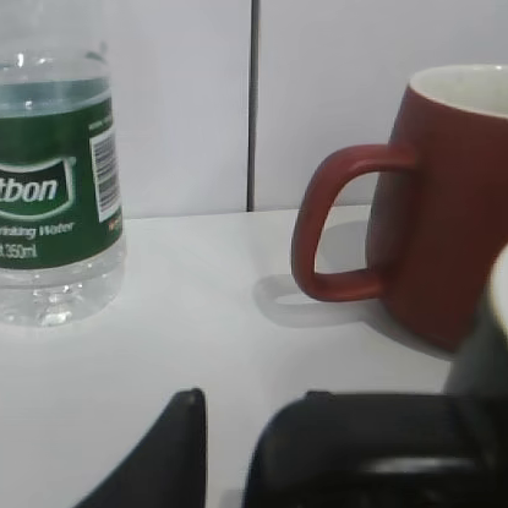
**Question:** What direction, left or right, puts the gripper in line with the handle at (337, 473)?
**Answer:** right

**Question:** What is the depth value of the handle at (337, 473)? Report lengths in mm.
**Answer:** 80

